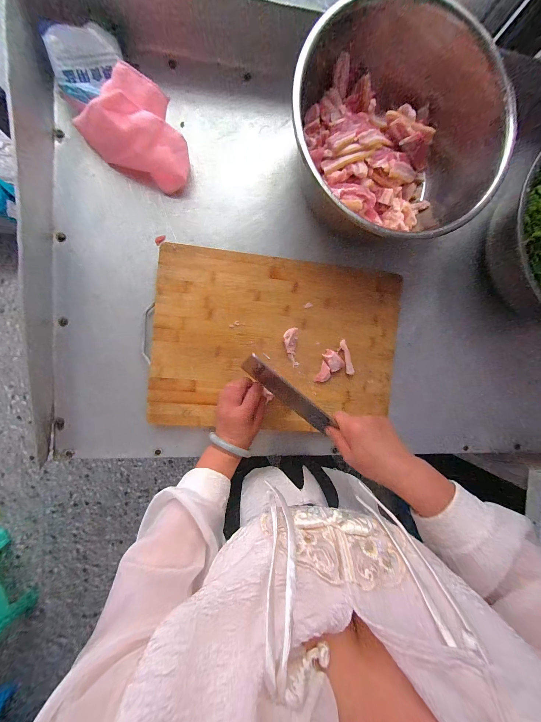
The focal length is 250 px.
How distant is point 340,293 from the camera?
1.552 feet

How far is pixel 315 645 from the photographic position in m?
0.17

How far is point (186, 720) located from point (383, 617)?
130 mm

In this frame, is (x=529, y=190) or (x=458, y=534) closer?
(x=458, y=534)

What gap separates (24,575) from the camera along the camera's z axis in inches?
44.28

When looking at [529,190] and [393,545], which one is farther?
[529,190]

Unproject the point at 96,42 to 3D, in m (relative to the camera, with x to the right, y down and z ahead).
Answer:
(-0.263, -0.480, 0.381)

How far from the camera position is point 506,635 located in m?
0.17

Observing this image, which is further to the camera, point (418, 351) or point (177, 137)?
point (418, 351)

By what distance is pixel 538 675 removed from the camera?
14.6 centimetres

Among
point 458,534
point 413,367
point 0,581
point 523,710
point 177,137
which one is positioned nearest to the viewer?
point 523,710

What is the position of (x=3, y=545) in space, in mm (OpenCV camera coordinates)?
(-1135, 785, 1072)

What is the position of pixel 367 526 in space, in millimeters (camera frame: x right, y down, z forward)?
(90, 154, 236)

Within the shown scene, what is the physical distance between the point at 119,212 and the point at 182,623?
544 millimetres

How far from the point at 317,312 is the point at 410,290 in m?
0.20

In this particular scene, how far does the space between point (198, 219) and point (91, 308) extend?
243 mm

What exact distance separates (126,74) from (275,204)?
0.27 metres

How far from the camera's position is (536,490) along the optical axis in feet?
1.67

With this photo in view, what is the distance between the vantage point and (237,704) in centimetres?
14.8

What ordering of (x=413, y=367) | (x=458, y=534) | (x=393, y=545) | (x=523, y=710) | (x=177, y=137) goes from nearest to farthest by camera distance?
(x=523, y=710), (x=393, y=545), (x=458, y=534), (x=177, y=137), (x=413, y=367)

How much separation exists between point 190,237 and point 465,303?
55.7cm

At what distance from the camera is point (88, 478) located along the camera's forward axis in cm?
113.0

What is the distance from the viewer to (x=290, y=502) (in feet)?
1.22
